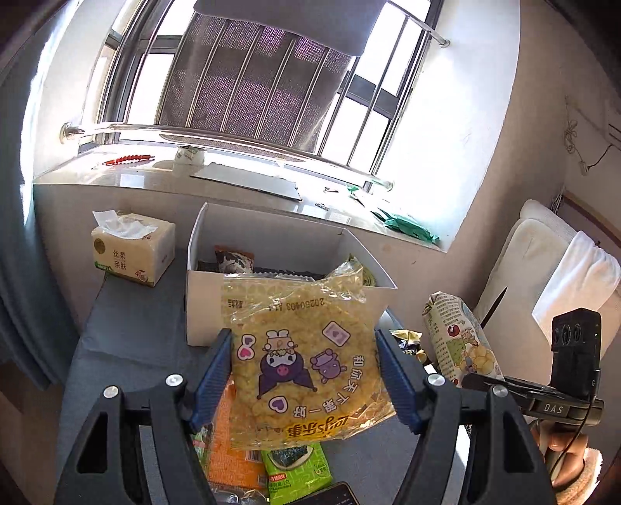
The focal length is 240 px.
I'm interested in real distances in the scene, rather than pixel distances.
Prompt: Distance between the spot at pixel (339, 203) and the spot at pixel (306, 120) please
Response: 37.2 cm

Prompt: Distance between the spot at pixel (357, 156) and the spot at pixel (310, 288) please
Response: 95.5 cm

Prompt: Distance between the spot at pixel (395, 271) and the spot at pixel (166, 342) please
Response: 60.7 cm

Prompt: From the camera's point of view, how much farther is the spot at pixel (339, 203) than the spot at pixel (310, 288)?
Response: 57.0 cm

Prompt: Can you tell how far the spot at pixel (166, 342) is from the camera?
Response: 26.1 cm

